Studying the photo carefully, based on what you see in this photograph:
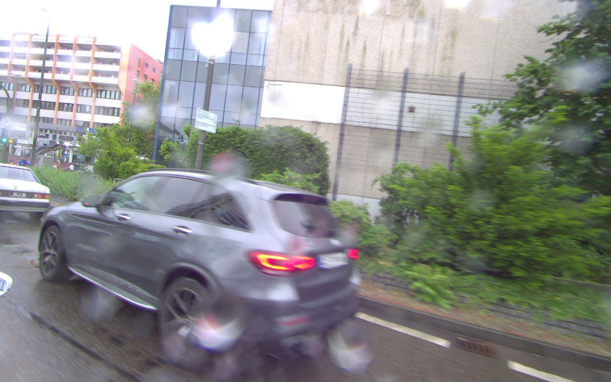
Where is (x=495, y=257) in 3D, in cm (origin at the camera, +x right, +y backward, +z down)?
(319, -530, 93)

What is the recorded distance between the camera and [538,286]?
5.07 m

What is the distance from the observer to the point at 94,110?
7344cm

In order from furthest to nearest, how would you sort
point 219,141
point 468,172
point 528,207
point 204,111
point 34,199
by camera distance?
point 219,141 > point 204,111 > point 34,199 > point 468,172 > point 528,207

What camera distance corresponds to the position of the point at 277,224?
259 cm

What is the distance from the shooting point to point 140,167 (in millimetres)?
19421

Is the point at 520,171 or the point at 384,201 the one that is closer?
the point at 520,171

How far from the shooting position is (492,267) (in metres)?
5.53

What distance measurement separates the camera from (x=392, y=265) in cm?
630

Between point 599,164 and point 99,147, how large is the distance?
93.8 ft

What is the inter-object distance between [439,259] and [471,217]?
2.99ft

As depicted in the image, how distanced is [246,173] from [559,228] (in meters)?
10.9

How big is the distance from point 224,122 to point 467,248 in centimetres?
829

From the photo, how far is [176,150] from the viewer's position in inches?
848

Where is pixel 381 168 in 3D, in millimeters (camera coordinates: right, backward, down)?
(3295, -13871, -1322)

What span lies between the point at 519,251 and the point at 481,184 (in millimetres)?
1290

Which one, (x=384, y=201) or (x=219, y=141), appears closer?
(x=384, y=201)

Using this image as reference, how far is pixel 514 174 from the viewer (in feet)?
17.2

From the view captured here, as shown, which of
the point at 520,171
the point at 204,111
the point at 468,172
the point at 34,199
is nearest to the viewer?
the point at 520,171

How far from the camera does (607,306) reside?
472cm

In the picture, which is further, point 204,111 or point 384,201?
point 384,201

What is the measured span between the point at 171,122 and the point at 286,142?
4.05m

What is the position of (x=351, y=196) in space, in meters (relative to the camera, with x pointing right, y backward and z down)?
(2.00, -14.06, -0.12)
